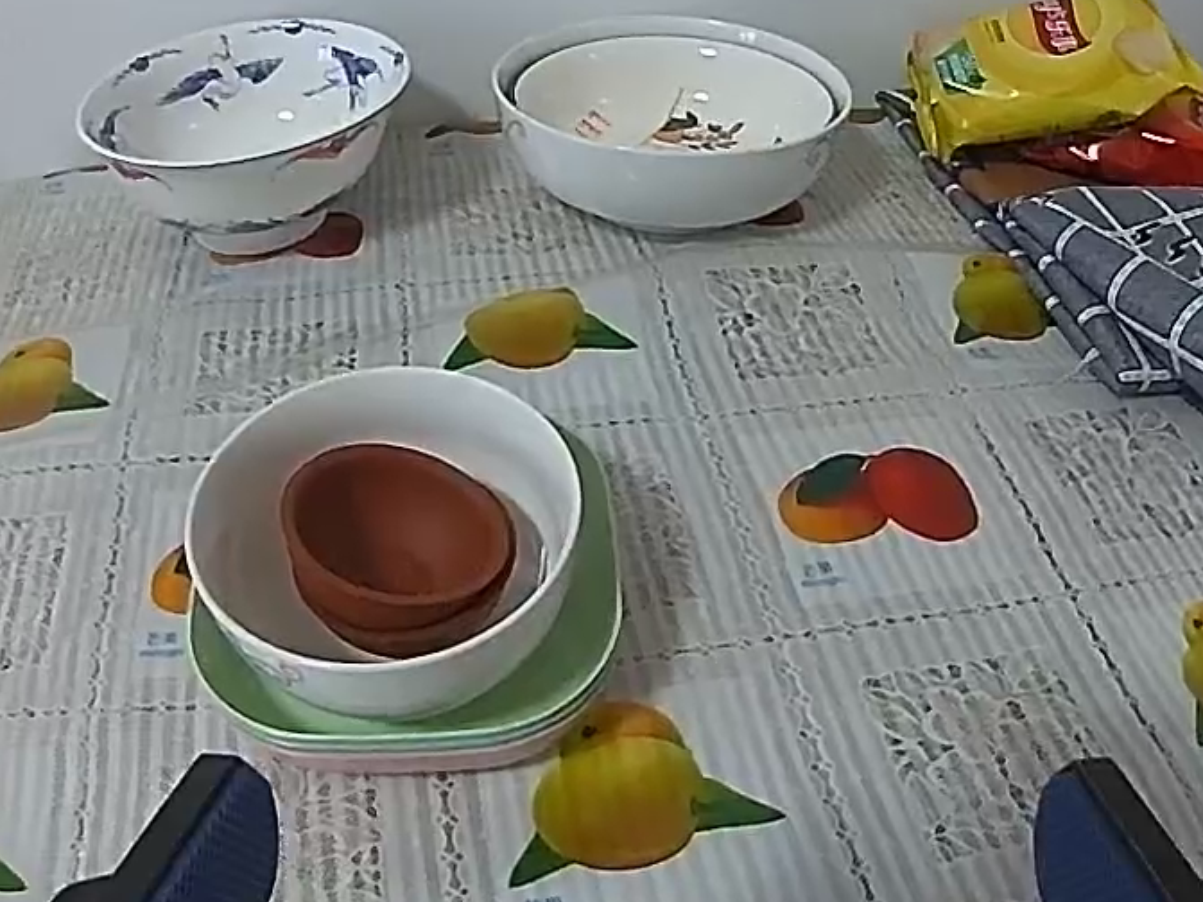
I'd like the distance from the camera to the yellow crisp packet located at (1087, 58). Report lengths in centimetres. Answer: Its depth is about 59.9 centimetres.
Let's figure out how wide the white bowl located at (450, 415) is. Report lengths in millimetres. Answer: Maybe 122 millimetres.
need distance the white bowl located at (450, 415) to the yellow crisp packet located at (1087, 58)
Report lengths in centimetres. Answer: Estimated: 46.6 centimetres.
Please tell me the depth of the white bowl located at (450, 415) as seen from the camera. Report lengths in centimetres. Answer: Looks like 36.7 centimetres.
